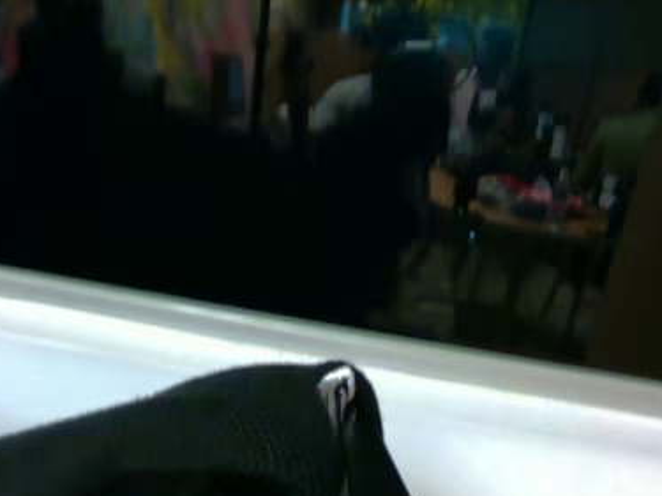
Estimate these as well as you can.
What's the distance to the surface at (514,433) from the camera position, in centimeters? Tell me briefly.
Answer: The surface at (514,433) lies at roughly 37.4 cm from the camera.
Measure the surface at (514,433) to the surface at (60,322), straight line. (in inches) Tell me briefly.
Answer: The straight-line distance between the surface at (514,433) and the surface at (60,322) is 12.6 in.
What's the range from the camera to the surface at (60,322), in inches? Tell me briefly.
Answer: The depth of the surface at (60,322) is 15.9 in.
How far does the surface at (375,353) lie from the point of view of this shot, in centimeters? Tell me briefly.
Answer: In this image, the depth of the surface at (375,353) is roughly 39.9 cm.
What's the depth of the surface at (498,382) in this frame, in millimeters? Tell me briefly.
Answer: The distance between the lens and the surface at (498,382) is 383 mm.
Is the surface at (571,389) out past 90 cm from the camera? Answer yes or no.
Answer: no
